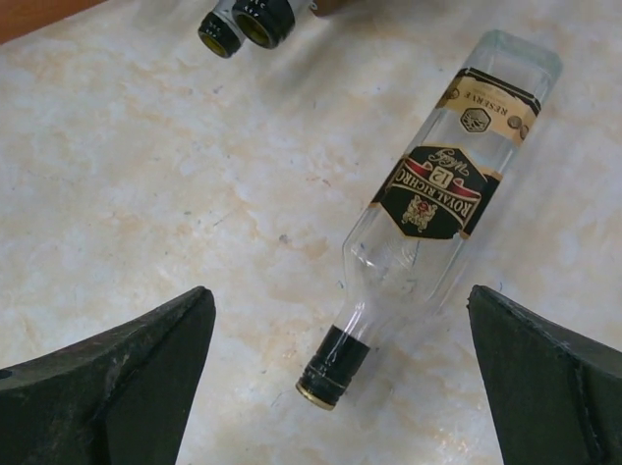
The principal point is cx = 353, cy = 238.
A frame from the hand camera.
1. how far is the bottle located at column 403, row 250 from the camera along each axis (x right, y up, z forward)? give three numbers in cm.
(3.0, -0.7, 25.5)
